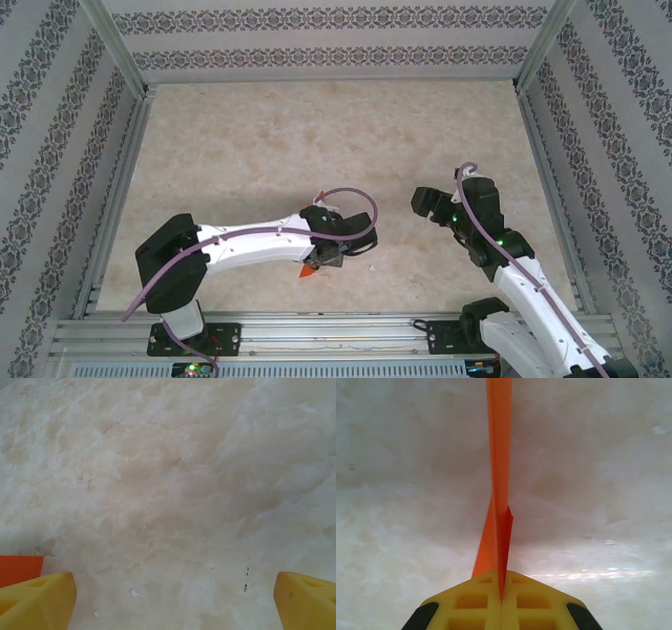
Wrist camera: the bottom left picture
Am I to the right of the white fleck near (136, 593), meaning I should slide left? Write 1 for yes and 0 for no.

1

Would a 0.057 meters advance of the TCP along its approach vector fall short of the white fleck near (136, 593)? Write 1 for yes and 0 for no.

1

